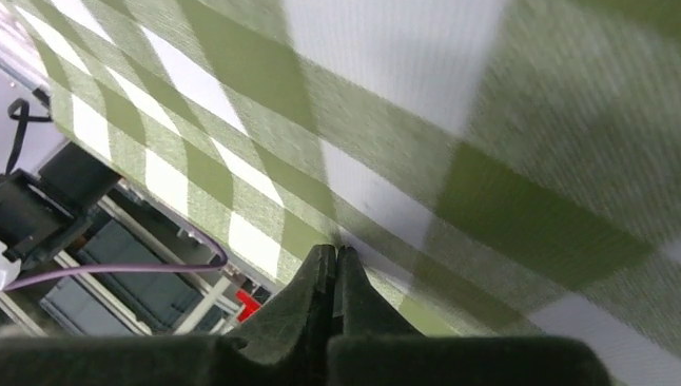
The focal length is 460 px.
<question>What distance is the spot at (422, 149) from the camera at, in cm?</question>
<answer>approx. 6.3 centimeters</answer>
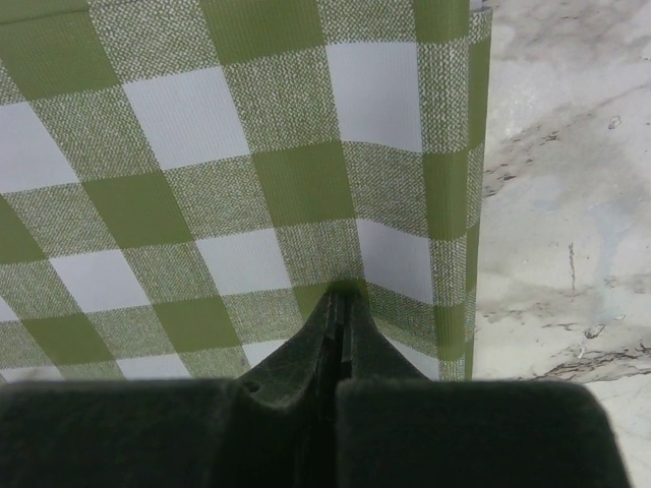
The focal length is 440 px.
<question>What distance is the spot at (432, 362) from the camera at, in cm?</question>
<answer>approx. 15.3 centimeters</answer>
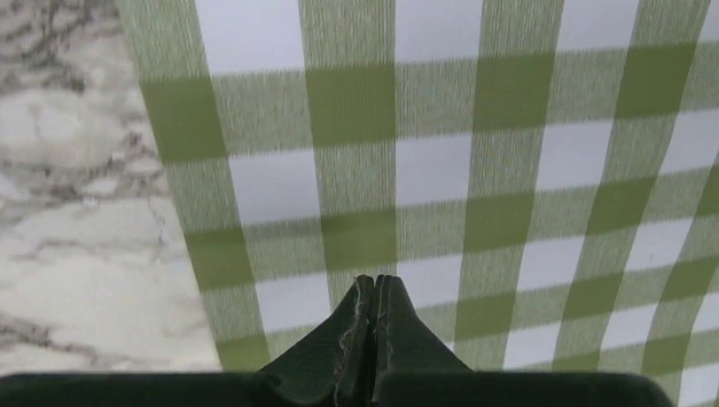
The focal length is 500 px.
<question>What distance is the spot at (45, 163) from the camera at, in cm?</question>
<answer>approx. 14.5 centimeters</answer>
